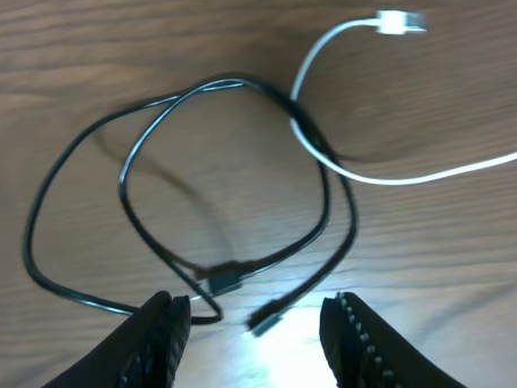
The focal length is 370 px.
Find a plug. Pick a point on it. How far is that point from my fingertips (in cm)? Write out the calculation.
Where the fingertips would meet: pixel (251, 314), depth ≈ 9.5 cm
Plug: pixel (401, 23), depth ≈ 23.8 cm
Forward = object depth − fingertip depth = 23.8 − 9.5 = 14.3 cm
Right of the fingertips ≈ 9.5 cm
Down from the fingertips ≈ -13.7 cm
Distance = √(forward² + right² + down²) = √(14.3² + 9.5² + (-13.7)²) = 22.0 cm
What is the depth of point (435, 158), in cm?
23.7
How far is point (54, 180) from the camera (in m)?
0.262
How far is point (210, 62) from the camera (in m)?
0.251
